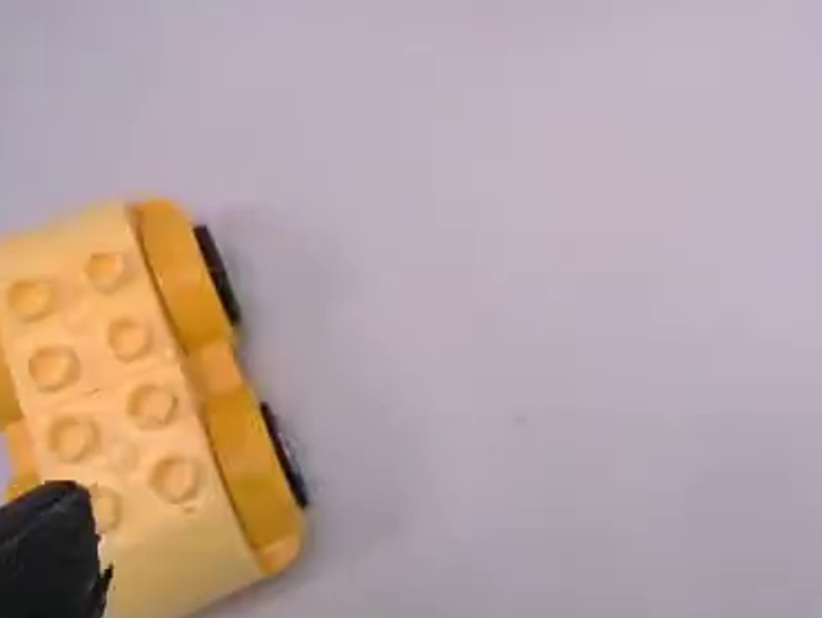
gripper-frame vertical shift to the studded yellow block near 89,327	Down 0.031 meters.
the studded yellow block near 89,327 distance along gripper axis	0.084 meters.
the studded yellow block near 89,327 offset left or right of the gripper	Left 0.090 meters.
